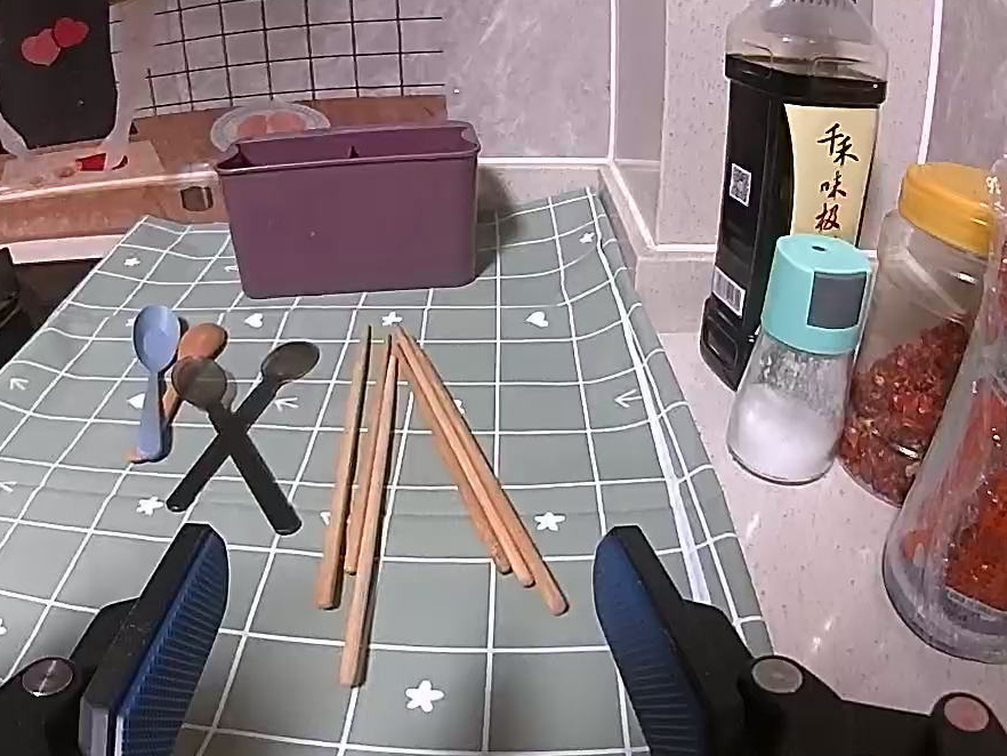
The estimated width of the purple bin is 0.18 metres.
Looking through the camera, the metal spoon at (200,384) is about 0.43 metres away.
